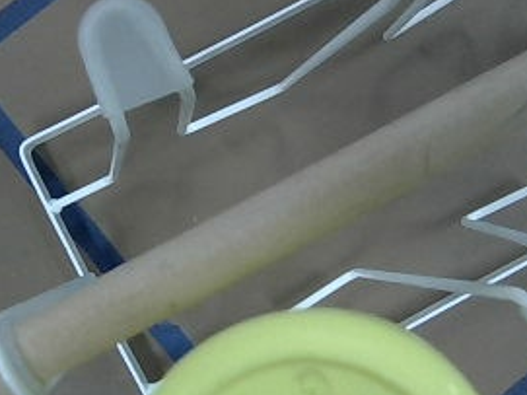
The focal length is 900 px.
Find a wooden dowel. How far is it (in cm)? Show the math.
Pixel: (440, 154)
Edges: (436, 100), (467, 156)
Span in pixels = √((467 - 436)² + (156 - 100)²) = 64 px
Actual span ≈ 1.3 cm
Distance = focal length · actual span / span in pixels = 900 · 1.3 / 64 = 18.3 cm
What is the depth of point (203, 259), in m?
0.174
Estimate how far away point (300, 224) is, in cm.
17.5
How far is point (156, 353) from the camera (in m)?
0.342
